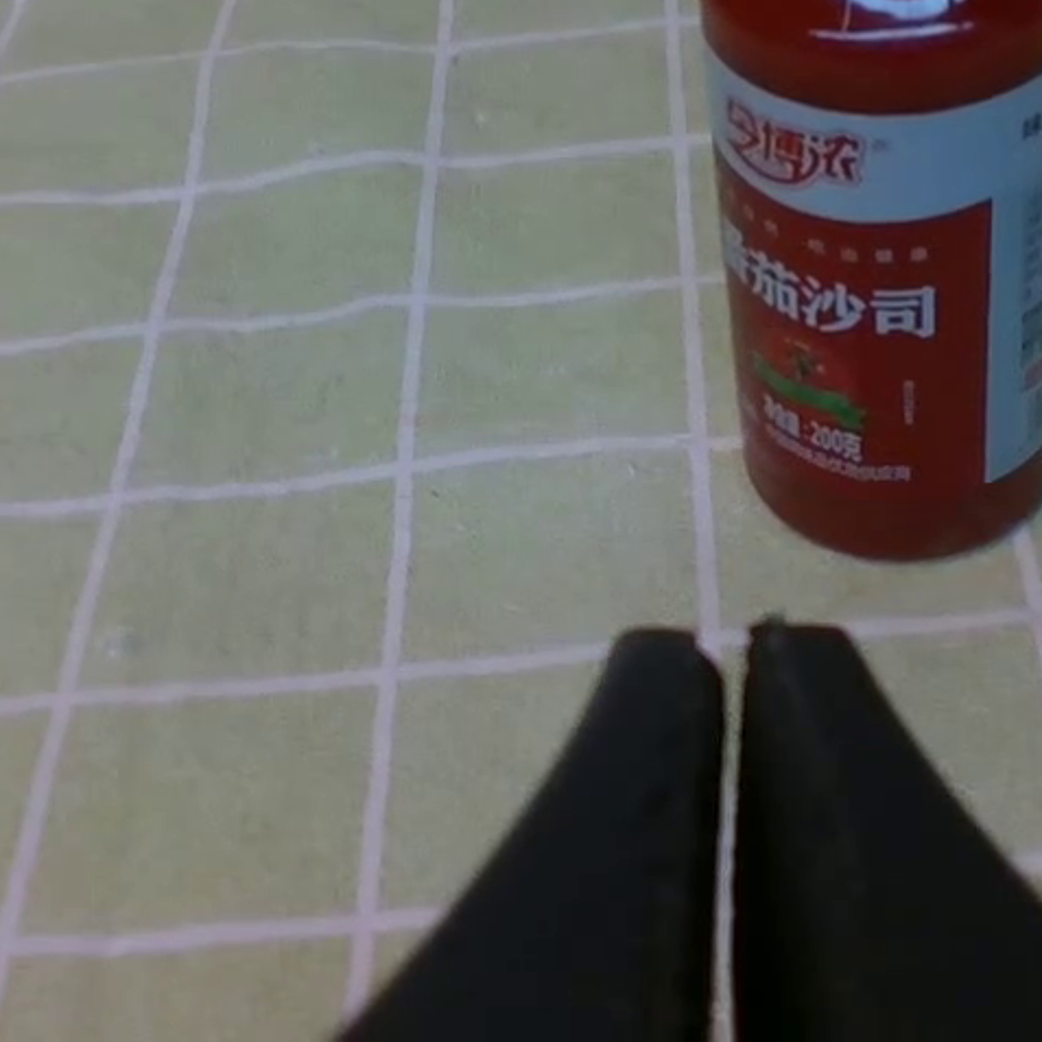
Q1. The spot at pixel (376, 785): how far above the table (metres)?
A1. About 0.000 m.

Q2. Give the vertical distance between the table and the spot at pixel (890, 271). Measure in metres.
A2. About 0.060 m.

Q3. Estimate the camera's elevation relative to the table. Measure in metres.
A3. About 0.232 m.

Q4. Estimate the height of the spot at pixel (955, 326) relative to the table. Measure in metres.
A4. About 0.049 m.

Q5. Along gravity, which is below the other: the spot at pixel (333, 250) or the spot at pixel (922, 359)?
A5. The spot at pixel (333, 250).

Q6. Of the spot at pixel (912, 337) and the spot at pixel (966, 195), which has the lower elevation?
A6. The spot at pixel (912, 337).

